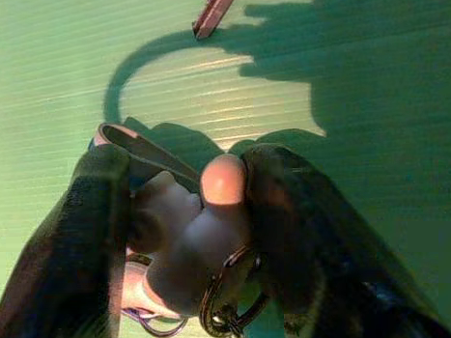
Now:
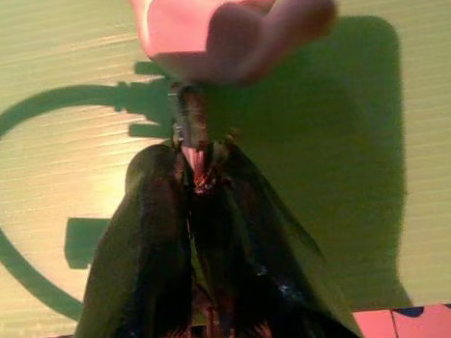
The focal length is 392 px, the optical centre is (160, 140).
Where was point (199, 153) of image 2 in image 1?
moved
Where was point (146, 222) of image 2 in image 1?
on the gripper
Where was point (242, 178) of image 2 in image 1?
on the gripper
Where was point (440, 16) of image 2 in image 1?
out of view
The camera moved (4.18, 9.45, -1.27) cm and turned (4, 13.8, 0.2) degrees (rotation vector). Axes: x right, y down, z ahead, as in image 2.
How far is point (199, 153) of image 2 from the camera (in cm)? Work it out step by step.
Match in image 1: it moved, so can't triangulate
Estimated depth ≈ 8.7 cm
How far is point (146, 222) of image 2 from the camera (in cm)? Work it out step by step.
Match in image 1: it moves with the camera, so can't triangulate
Estimated depth ≈ 6.7 cm
